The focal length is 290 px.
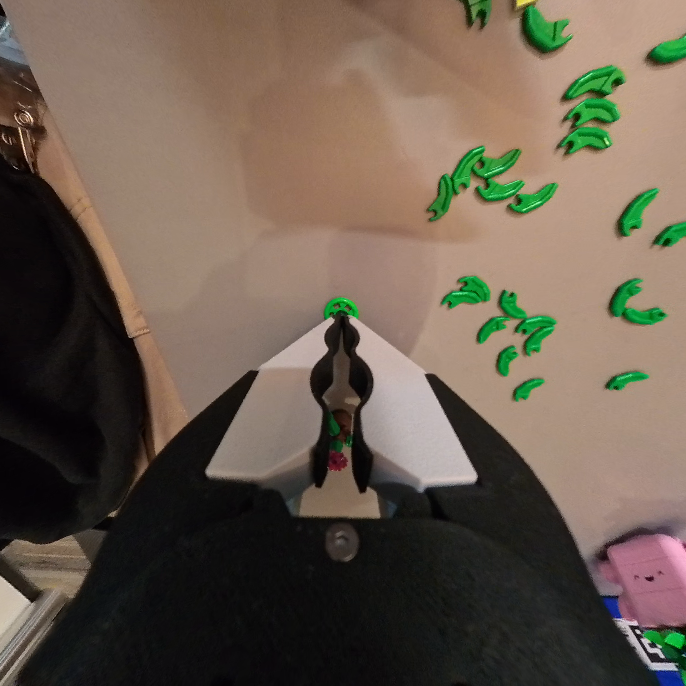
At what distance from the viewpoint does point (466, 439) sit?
0.073 meters

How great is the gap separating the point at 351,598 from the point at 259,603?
14 millimetres

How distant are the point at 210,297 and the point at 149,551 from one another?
0.136 meters

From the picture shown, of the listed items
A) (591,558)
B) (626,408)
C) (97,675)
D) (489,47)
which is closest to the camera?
(97,675)

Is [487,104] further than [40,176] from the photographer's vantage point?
No

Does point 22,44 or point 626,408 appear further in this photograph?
point 626,408

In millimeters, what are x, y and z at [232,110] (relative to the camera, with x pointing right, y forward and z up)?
(-48, 125, 101)

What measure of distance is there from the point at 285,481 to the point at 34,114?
262 millimetres

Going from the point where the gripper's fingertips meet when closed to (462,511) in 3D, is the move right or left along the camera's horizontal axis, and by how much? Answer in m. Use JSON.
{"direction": "right", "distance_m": 0.024}

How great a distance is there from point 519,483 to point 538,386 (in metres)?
0.132

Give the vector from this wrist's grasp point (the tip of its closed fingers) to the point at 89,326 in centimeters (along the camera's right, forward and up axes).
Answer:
(-15.6, 2.4, -0.4)

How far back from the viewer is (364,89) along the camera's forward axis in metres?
0.117

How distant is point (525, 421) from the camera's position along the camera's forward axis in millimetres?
182

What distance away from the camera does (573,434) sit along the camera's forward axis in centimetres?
18.3

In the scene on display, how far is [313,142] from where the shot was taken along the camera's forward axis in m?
0.127

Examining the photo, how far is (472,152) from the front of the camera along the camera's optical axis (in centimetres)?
12.1

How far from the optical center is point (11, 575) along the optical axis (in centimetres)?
184.5

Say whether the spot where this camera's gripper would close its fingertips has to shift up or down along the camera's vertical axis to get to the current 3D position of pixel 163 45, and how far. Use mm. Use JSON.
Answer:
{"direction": "up", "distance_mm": 107}

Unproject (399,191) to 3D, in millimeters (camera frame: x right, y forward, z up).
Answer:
(26, 133, 70)

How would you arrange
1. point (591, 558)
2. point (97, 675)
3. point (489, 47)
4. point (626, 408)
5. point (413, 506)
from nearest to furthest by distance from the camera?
point (97, 675)
point (413, 506)
point (489, 47)
point (626, 408)
point (591, 558)

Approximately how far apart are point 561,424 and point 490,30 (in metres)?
0.201

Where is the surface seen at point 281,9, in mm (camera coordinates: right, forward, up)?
(-23, 109, 126)

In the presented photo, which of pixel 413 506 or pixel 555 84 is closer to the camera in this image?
pixel 413 506

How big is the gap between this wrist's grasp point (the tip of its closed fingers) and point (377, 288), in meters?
0.024

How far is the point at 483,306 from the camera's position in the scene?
152mm

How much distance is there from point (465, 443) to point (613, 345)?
0.145m

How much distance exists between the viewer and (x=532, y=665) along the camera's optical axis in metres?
0.038
